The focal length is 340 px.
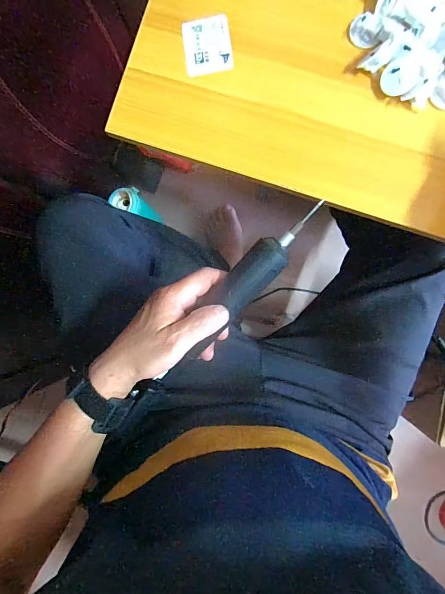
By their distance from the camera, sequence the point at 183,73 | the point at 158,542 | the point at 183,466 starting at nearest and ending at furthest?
the point at 158,542 → the point at 183,466 → the point at 183,73

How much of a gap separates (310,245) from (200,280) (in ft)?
1.832

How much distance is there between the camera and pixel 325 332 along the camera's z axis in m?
0.492

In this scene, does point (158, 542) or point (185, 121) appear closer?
point (158, 542)

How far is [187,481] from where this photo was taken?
1.052 feet

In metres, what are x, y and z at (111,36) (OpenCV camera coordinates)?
(-0.180, -0.423, 0.546)

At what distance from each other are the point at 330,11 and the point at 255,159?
6.47 inches

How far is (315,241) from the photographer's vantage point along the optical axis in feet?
2.710

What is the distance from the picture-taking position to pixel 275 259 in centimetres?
31.5

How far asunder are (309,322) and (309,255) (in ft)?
1.169

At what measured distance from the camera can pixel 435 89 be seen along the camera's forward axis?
0.338m

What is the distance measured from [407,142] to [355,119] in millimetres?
59

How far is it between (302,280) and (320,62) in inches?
21.00

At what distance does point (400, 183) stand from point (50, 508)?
1.477 ft

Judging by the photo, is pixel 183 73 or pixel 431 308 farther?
pixel 431 308

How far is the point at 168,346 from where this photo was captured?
0.296 m

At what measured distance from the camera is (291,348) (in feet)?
1.571

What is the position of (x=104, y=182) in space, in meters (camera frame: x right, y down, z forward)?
(-0.254, -0.246, 0.729)

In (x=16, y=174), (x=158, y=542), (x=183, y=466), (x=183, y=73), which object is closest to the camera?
(x=158, y=542)

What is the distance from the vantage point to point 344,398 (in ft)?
1.496

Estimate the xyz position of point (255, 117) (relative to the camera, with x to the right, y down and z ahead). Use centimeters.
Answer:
(3.5, -19.2, 36.4)

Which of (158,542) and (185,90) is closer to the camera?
(158,542)

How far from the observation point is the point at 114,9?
0.527 metres
